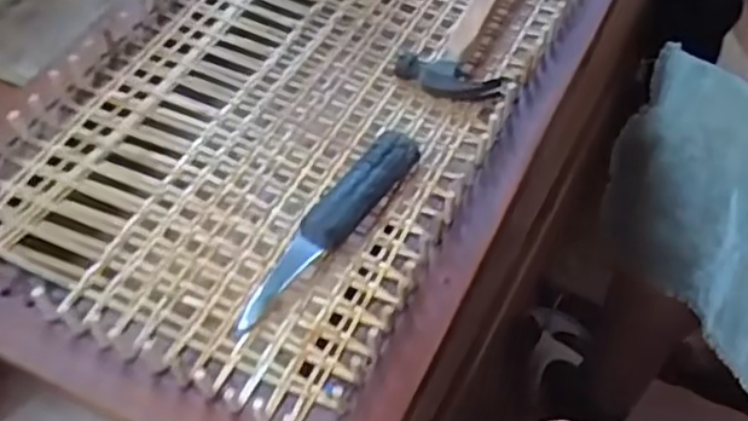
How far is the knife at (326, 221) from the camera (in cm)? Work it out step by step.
Edge pixels: (416, 141), (235, 332)
Real size across the view ≈ 14.4 cm
Size in the image = √((416 - 235)² + (332 - 141)²) = 263 px
Focal length ≈ 740 px
Distance from the camera = focal length × real size / size in the image = 740 × 14.4 / 263 = 40.5 cm
